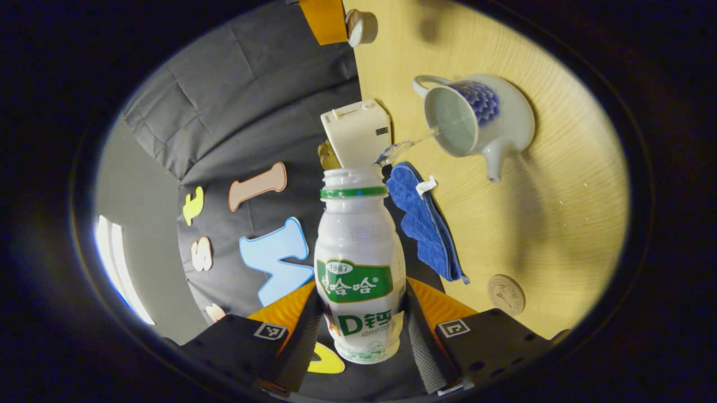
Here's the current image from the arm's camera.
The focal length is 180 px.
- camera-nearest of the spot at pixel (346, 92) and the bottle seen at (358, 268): bottle seen at (358, 268)
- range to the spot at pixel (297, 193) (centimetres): 58.0
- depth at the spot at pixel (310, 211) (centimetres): 55.7
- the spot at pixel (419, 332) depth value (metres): 0.066
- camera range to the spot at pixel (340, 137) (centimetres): 37.3
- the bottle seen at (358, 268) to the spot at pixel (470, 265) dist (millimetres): 317
